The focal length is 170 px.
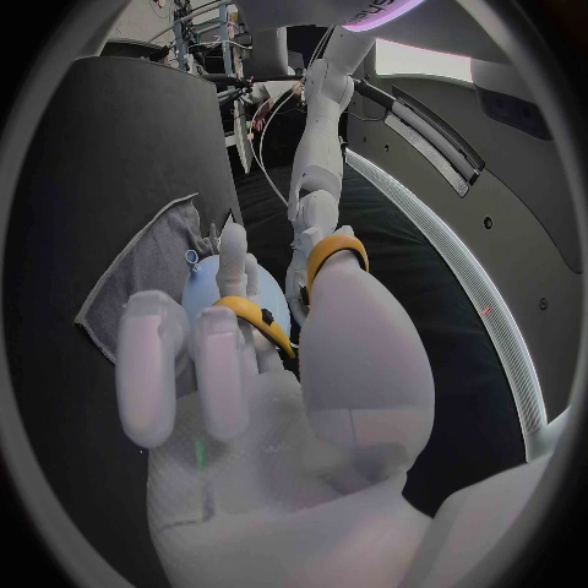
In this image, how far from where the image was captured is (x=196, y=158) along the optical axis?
312 mm

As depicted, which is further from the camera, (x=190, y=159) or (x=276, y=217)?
(x=276, y=217)

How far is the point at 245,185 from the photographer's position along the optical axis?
83.16 inches

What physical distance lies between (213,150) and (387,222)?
166.1 cm

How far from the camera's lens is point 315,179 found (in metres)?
0.28

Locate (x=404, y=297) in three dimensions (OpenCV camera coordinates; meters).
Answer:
(0.801, 0.023, 0.985)

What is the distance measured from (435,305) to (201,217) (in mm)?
1406

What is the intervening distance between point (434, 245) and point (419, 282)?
1.779 ft

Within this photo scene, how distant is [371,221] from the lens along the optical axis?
1483 millimetres

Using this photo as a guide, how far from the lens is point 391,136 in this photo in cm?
141.6

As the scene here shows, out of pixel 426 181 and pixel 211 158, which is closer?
pixel 211 158

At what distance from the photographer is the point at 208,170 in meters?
0.38

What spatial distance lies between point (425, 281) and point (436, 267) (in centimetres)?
25.3

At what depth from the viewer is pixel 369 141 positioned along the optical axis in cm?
182.7

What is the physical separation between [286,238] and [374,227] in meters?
0.86

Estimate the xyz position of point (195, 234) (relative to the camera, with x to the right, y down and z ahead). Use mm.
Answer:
(-189, -94, 294)

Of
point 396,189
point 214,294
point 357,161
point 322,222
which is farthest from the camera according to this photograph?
point 357,161

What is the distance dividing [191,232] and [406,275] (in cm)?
135.7

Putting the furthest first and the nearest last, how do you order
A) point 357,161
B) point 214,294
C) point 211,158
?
1. point 357,161
2. point 211,158
3. point 214,294

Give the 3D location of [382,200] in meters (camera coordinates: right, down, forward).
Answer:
(1.165, -0.927, 1.750)

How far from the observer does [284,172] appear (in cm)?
233.2

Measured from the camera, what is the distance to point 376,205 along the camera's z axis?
1674 mm

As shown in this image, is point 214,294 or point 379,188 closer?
point 214,294
